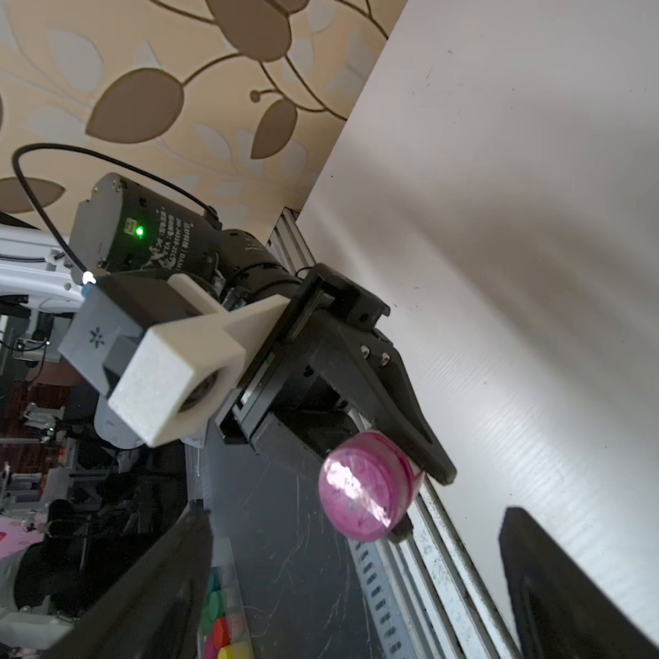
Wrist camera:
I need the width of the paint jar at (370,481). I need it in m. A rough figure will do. 0.03 m.
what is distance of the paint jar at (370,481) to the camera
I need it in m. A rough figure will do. 0.13 m.
